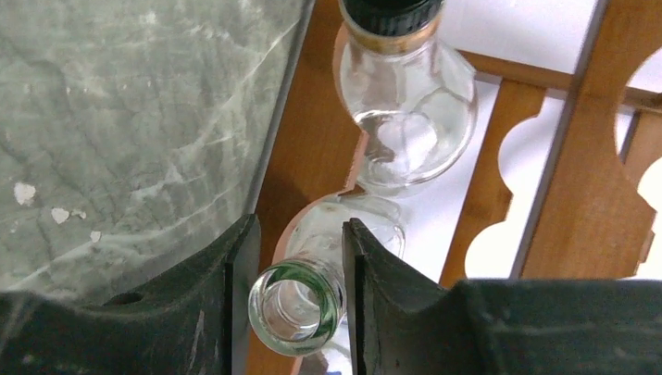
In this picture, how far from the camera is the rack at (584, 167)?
151 mm.
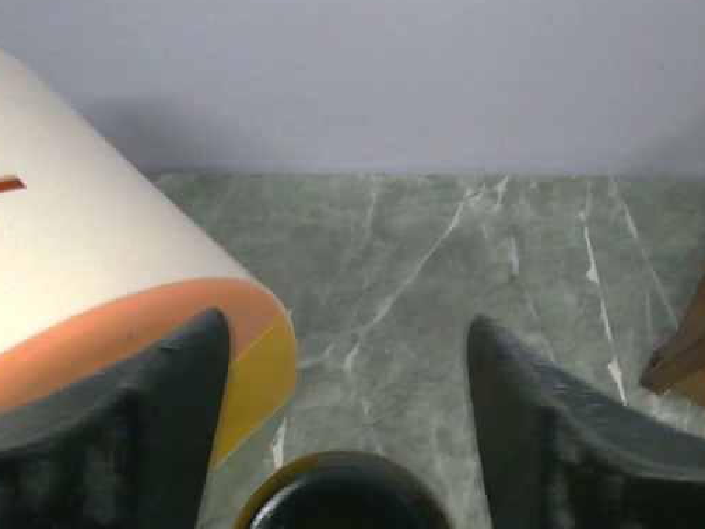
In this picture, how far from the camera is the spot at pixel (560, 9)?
358 mm.
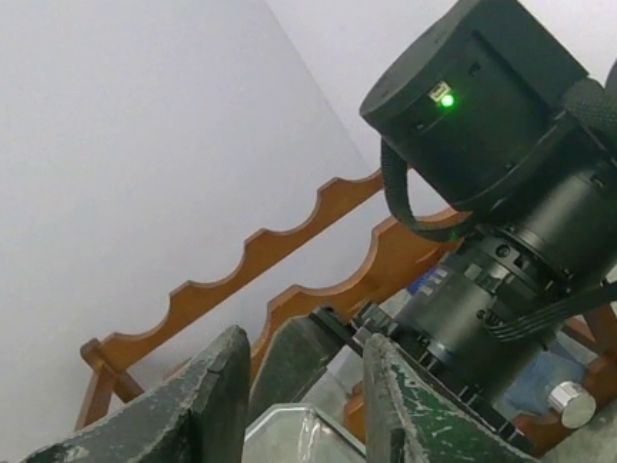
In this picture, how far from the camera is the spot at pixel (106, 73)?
736 mm.
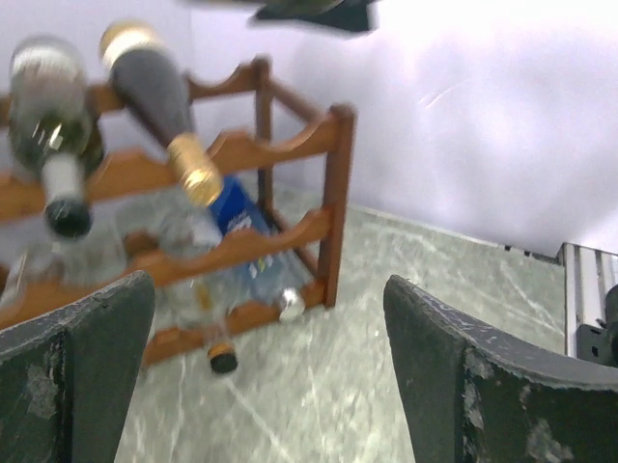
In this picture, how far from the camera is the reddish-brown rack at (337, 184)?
448 mm.
